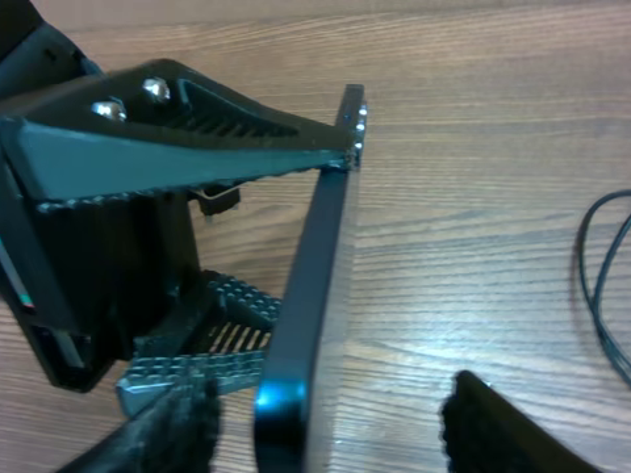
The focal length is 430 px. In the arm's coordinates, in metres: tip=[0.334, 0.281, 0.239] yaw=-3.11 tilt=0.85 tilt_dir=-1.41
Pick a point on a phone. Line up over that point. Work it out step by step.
Phone: pixel (310, 263)
Going straight down, the gripper lands at: (338, 391)
Offset right in the picture ~ -0.002 m
Offset up in the picture ~ 0.021 m
Picture right, in the arm's axes = (cos(yaw), sin(yaw)) = (cos(-3.11), sin(-3.11)) = (-1.000, -0.032)
Picture up, in the arm's axes = (-sin(yaw), cos(yaw)) = (0.032, -1.000)
Move = offset right * picture right + offset up * picture up = -0.002 * (-1.000, -0.032) + 0.021 * (0.032, -1.000) = (0.003, -0.021) m
Target = tip + move = (0.334, 0.281) + (0.003, -0.021) = (0.337, 0.260) m
Length of the move = sqrt(0.003**2 + (-0.021)**2) = 0.021 m
Lined up before moving (within 0.02 m)? 0.021 >= 0.02, so no
